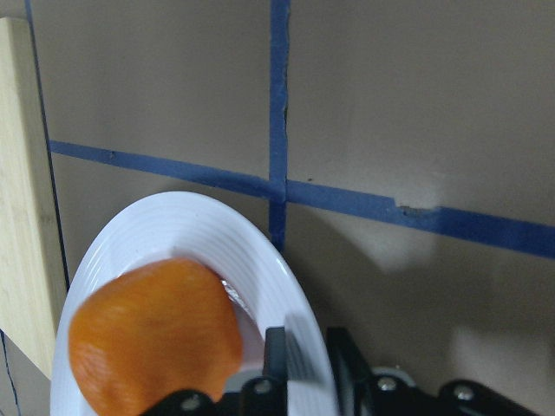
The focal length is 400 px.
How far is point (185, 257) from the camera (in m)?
0.197
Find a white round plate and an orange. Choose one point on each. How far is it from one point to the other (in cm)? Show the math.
White round plate: at (168, 224), depth ≈ 20.3 cm
Orange: at (154, 334), depth ≈ 16.0 cm
Gap across the image ≈ 4.2 cm
Depth gap = 20.3 - 16.0 = 4.3 cm
Total distance = √(gap across the image² + depth gap²) = √(4.2² + 4.3²) = 6.0 cm
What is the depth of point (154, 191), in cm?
23.9
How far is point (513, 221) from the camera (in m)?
0.122
